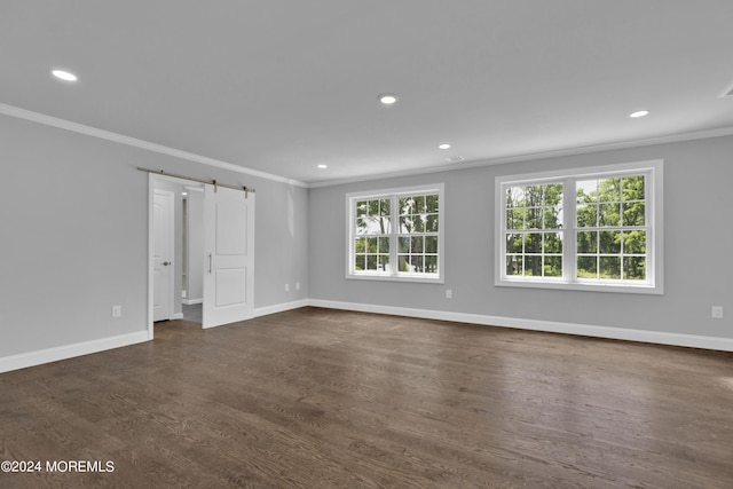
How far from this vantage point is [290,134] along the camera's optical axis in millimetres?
4141

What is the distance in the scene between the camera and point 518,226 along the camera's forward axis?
530 cm

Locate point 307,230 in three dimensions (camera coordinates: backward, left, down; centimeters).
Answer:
(-722, 122, -28)

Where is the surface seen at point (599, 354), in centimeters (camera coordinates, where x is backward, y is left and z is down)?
(-389, -259, 122)

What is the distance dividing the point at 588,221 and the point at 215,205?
537 cm

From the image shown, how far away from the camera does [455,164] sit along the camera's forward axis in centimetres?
558

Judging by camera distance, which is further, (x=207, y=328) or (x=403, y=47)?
(x=207, y=328)

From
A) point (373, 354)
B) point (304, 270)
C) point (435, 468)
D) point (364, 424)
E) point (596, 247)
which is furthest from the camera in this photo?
point (304, 270)

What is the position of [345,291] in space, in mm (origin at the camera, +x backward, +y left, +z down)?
(-6797, 411, 911)

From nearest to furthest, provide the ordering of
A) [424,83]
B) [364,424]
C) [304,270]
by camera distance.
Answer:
[364,424] → [424,83] → [304,270]

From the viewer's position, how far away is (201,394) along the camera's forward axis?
111 inches

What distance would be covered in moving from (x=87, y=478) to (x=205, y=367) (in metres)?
1.70

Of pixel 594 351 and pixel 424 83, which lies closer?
pixel 424 83

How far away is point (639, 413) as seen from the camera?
2.48m

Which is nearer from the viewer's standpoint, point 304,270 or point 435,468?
point 435,468

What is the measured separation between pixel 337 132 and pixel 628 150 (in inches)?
146

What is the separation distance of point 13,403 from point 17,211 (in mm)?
1865

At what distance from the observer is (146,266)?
175 inches

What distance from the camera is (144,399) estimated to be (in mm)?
2721

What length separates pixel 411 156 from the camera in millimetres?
5129

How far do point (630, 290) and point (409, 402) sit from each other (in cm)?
356

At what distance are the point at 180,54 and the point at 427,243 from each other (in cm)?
452

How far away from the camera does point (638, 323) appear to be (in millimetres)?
4438
